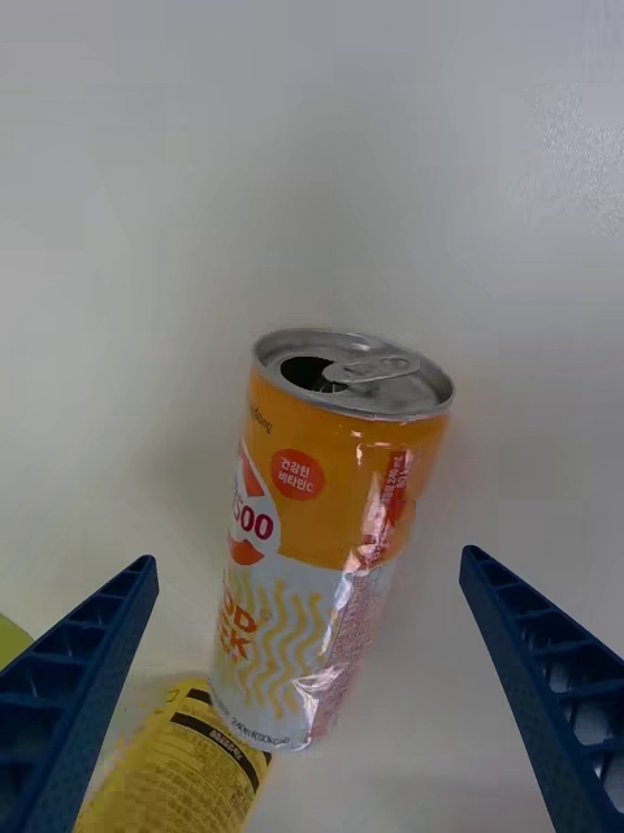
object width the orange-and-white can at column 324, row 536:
45 mm
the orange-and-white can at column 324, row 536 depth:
125 mm
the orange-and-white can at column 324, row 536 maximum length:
136 mm
